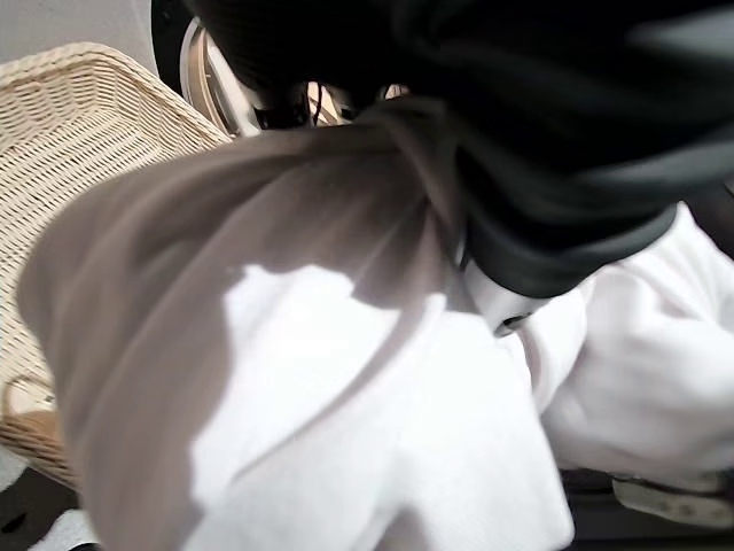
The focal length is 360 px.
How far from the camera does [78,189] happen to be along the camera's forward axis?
0.34 m

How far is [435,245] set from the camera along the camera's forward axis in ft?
0.33

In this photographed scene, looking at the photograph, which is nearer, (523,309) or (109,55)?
(523,309)

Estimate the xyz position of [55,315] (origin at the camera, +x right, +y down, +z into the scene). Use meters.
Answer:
(-0.092, 0.005, 0.103)

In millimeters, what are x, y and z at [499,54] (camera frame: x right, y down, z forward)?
(21, -40, 60)

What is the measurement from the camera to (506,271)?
3.63 inches

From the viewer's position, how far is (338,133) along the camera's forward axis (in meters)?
0.11

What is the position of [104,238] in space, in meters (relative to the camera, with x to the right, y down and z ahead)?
(-0.075, -0.016, 0.101)

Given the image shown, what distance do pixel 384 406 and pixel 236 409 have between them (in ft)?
0.11

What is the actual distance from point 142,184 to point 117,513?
0.09m

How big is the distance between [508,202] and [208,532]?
0.310ft

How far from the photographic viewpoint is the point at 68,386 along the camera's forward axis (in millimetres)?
98

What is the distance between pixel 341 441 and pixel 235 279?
48 mm

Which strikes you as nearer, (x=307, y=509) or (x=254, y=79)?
(x=307, y=509)

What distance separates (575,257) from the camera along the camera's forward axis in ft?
0.27

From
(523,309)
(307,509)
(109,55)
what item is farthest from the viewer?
(109,55)

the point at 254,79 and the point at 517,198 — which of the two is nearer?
the point at 517,198

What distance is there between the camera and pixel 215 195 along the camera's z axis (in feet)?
0.33

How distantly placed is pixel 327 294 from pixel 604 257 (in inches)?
2.62

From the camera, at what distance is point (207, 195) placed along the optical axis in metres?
0.10

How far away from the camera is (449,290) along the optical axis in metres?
0.10

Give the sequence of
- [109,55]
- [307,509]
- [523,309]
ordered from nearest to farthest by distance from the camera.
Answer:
[307,509] < [523,309] < [109,55]

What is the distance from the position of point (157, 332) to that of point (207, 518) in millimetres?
45
